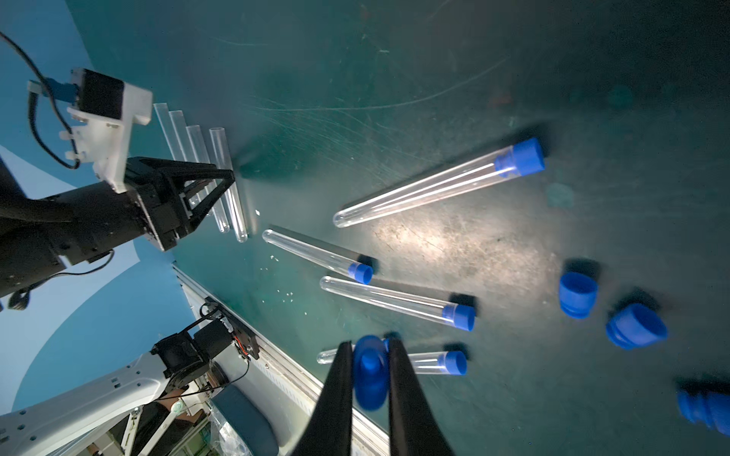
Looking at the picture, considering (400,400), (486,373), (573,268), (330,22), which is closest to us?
(400,400)

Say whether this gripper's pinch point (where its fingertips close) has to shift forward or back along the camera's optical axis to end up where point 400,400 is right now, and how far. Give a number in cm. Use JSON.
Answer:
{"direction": "back", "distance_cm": 2.3}

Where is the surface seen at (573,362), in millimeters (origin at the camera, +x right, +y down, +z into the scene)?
(127, 85, 156)

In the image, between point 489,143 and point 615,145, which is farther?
point 489,143

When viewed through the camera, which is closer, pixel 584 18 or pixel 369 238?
pixel 584 18

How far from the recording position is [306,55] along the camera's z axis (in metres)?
0.194

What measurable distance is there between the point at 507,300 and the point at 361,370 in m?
0.126

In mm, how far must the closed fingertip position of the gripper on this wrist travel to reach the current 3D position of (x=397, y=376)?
15

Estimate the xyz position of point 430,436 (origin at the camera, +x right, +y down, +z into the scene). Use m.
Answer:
(0.015, 0.049, 0.061)

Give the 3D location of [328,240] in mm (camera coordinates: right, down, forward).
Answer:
(-38, 26, 259)

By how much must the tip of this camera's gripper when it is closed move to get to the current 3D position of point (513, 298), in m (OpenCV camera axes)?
(0.090, 0.000, 0.070)

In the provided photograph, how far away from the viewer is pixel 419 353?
23.8 cm

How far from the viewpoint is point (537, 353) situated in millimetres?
168

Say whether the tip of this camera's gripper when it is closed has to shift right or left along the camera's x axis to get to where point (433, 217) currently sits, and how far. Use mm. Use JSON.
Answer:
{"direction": "right", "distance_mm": 42}

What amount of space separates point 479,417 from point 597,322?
13.7cm

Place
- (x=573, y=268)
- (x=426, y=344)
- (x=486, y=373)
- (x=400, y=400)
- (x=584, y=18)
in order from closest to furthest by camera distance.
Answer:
(x=400, y=400), (x=584, y=18), (x=573, y=268), (x=486, y=373), (x=426, y=344)

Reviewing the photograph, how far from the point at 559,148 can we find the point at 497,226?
0.163 ft

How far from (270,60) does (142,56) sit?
0.297 metres

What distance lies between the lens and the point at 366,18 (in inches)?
6.20

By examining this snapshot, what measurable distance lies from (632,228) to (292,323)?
1.256 ft

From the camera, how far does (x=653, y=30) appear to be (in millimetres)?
95

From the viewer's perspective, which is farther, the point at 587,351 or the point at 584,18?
the point at 587,351

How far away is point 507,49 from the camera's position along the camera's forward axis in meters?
0.123

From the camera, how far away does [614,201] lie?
11.9 centimetres

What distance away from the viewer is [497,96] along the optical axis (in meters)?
0.132

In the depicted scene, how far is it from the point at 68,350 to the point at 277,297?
645mm

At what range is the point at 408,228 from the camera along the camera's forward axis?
194 millimetres
